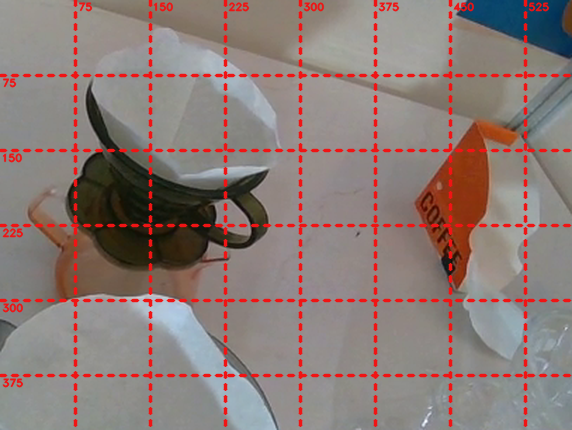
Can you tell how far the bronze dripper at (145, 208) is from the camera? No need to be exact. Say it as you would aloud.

Three hundred eight millimetres.

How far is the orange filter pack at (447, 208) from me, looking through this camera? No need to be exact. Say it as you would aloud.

Six hundred twenty-four millimetres.

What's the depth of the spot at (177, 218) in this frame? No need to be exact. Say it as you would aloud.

Three hundred twenty-nine millimetres.

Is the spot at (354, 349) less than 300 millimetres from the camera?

No.

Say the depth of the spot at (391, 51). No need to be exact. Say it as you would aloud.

Eight hundred nine millimetres.

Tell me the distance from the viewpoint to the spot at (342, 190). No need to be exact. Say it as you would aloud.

Six hundred twenty-five millimetres.

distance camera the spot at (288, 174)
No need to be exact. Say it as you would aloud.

Five hundred ninety-eight millimetres.

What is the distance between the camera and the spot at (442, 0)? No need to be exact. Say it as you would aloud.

Seven hundred sixty-six millimetres.

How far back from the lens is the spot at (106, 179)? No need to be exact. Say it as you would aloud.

Three hundred thirty-three millimetres.

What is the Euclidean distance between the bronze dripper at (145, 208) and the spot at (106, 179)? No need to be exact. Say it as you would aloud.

Forty-four millimetres.

